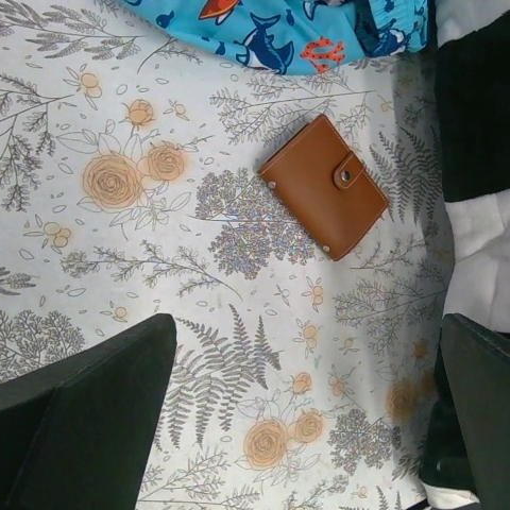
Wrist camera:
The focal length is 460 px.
<question>Looking at the image, does the cloth @ (296,36) sit to the right of the end effector? Answer yes or no.</question>
<answer>No</answer>
<question>Along the line the hand is pointing, how far ahead of the fingertips does the wallet lie? Use centimetres. Just the number.</question>
<answer>22.0</answer>
<question>How far does the arm still need to advance before the fingertips are even with the cloth @ (296,36)? Use centimetres. Just the number.</question>
<answer>31.3</answer>
